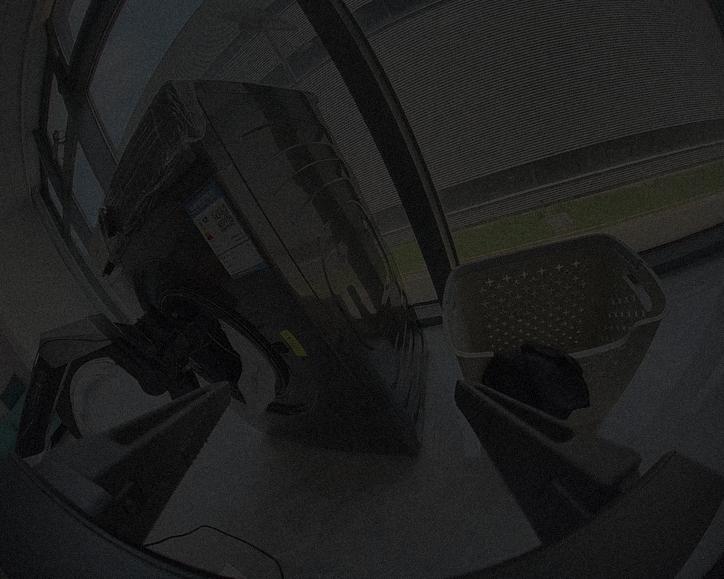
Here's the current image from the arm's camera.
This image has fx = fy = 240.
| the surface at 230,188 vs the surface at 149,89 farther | surface at 149,89 |
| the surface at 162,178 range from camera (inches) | 9 |
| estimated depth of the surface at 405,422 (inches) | 21 |
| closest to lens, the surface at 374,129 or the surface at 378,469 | surface at 374,129 |
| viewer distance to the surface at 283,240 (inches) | 11 |
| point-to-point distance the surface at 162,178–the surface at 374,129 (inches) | 19 |
